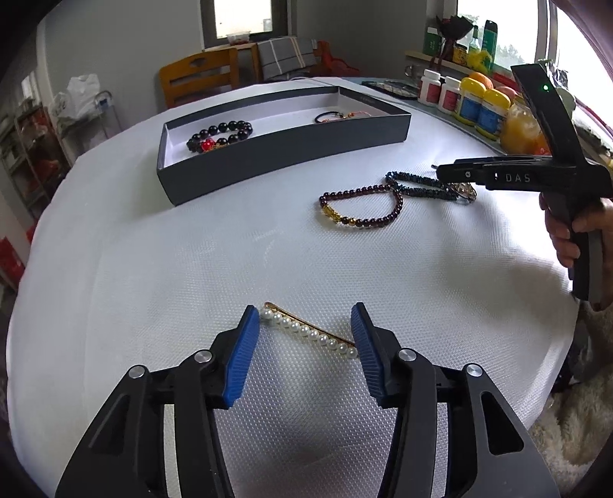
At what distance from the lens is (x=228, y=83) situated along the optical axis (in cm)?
92.4

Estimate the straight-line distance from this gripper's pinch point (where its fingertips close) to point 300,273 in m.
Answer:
0.028

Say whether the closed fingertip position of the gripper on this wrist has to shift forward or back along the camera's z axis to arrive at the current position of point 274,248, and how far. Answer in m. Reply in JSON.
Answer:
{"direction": "forward", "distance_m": 0.029}

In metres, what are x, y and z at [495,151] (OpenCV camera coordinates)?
(0.348, -0.189, 0.301)

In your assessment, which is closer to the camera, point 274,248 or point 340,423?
point 340,423

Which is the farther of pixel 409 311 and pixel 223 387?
pixel 409 311

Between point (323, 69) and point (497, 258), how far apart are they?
128.3cm

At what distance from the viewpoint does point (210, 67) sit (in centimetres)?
84.1

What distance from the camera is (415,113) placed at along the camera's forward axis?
370 mm

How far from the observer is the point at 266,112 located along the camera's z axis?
0.318 meters

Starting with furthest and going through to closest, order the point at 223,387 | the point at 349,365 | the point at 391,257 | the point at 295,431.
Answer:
the point at 391,257 > the point at 349,365 > the point at 295,431 > the point at 223,387

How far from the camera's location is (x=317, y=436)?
87mm

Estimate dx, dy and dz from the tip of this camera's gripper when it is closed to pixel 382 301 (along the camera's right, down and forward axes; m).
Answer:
(0.045, -0.006, 0.002)

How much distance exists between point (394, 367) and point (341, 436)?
0.052m

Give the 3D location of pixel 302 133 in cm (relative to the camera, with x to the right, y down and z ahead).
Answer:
(-0.4, -11.3, 20.3)

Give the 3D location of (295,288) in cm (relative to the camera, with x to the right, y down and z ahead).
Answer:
(-0.6, 2.1, 14.0)

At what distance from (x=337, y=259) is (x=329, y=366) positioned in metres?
0.069

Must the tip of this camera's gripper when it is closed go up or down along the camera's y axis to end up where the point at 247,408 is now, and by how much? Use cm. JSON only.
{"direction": "down", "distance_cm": 4.2}

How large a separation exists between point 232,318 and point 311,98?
0.364 meters

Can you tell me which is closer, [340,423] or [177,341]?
[340,423]

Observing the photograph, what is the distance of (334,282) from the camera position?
0.466 ft

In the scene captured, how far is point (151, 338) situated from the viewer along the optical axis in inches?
4.59

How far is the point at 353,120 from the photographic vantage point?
0.703 feet

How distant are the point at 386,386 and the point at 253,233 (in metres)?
0.136

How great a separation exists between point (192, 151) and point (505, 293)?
0.359m

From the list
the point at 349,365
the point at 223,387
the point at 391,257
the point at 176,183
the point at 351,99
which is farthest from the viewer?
the point at 351,99

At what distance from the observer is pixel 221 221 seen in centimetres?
17.8
